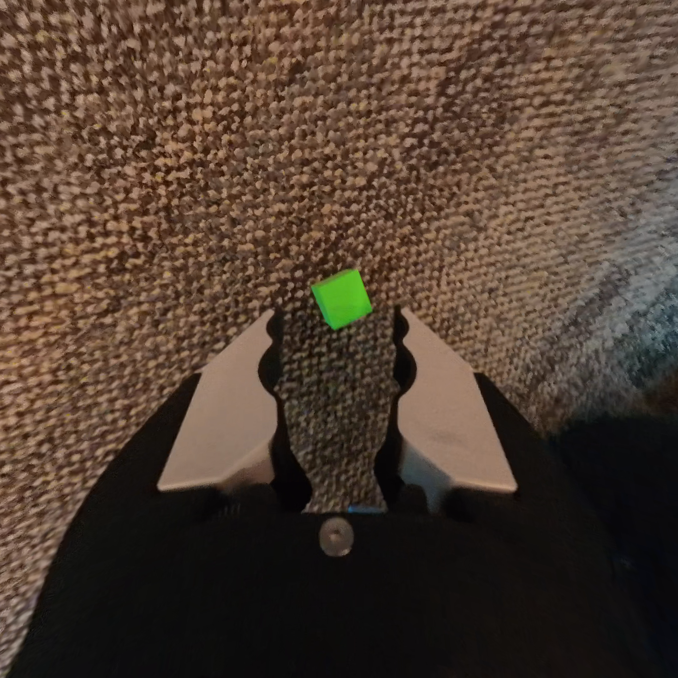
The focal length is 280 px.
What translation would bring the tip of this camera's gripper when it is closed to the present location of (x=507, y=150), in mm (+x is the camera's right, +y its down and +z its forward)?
(111, -109, 36)

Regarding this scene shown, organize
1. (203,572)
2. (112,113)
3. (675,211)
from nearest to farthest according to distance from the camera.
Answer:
(203,572) → (112,113) → (675,211)

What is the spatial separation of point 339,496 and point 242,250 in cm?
18.7

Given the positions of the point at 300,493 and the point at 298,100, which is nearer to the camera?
the point at 298,100

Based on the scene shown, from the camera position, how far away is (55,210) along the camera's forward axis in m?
0.140

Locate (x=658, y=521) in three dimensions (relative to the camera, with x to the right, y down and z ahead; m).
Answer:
(0.188, 0.107, 0.167)

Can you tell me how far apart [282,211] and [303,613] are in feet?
0.556

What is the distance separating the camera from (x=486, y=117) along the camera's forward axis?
0.586ft

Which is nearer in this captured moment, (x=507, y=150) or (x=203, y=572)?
(x=203, y=572)

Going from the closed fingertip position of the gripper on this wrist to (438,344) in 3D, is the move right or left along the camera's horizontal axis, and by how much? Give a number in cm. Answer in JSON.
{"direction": "right", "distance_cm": 3.6}

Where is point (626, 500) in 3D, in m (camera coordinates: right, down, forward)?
(0.185, 0.104, 0.183)

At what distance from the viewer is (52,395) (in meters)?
0.157

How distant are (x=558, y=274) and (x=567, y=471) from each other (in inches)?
6.01

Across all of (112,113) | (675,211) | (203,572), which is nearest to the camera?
(203,572)

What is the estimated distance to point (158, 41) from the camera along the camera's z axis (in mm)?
135

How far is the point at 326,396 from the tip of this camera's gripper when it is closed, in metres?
0.071

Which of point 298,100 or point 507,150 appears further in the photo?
point 507,150

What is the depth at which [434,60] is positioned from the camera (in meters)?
0.165

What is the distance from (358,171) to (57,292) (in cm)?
17.6

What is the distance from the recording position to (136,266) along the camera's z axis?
153mm

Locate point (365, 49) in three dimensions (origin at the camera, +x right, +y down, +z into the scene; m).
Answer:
(0.014, -0.159, 0.156)

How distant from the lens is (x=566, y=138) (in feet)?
0.637

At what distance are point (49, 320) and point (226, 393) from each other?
5.45 inches

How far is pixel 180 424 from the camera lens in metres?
0.074

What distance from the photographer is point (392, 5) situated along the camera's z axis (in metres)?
0.154

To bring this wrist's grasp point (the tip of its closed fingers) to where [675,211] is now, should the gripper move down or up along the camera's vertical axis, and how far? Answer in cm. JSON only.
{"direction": "up", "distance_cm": 8.8}

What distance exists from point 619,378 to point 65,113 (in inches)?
16.74
